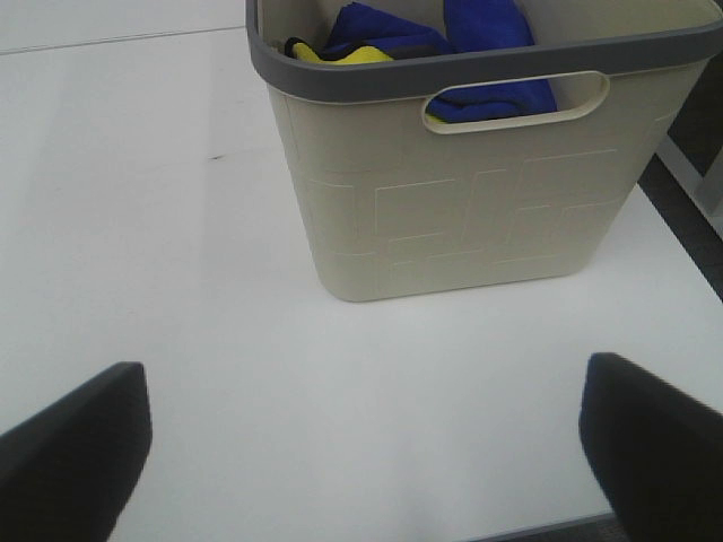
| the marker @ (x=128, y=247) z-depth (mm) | no marker in this image |
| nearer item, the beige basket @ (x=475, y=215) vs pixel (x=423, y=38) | beige basket @ (x=475, y=215) |
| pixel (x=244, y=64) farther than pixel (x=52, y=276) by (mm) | 188 |
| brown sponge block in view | no |
